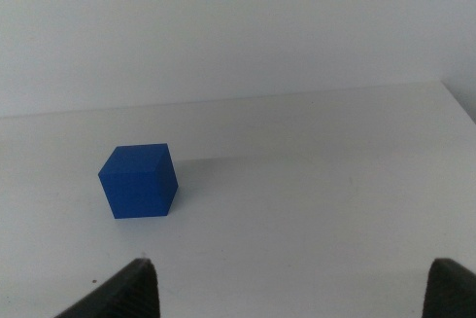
Q: Do you know how far the fingertips are from the blue cube?
A: around 29.9 centimetres
